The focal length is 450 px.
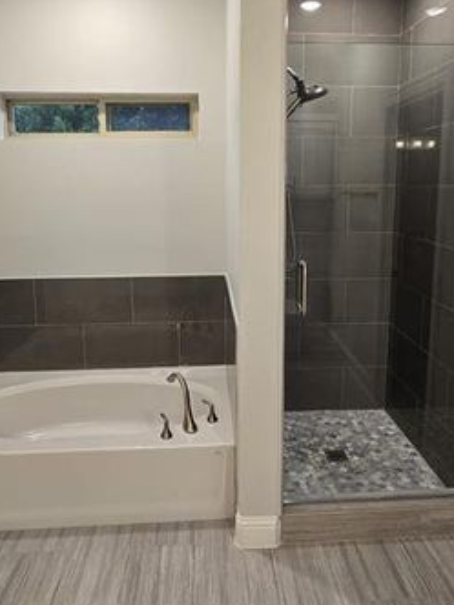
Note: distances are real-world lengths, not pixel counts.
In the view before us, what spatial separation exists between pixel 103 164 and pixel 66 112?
0.39 meters

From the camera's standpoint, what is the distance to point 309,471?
236 centimetres

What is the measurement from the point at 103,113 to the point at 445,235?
1972 millimetres

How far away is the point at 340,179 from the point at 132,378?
1.67 m

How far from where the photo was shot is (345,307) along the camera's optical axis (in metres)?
2.75

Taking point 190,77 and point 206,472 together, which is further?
point 190,77

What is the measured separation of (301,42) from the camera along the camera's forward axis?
88.1 inches

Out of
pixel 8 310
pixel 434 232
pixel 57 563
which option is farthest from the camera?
pixel 8 310

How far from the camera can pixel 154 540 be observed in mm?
2016

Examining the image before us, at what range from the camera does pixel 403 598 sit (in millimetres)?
1751

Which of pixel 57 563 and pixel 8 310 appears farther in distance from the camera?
pixel 8 310

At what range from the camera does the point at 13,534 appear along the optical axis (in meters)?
2.06

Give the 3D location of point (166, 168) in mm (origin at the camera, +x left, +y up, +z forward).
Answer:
(353, 801, 2559)

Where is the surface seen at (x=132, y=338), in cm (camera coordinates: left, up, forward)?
(58, -19, 279)

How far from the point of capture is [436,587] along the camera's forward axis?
1.79m

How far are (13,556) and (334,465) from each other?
1.48 m

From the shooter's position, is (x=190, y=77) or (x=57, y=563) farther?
(x=190, y=77)

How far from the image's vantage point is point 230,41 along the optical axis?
6.30 ft

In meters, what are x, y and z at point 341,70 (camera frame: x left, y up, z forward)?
(-0.63, 1.29, 2.33)

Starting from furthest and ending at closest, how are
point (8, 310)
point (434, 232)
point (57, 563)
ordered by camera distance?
point (8, 310)
point (434, 232)
point (57, 563)

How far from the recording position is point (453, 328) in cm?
215

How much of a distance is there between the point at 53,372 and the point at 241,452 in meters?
1.45

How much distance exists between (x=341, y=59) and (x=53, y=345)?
7.67 ft
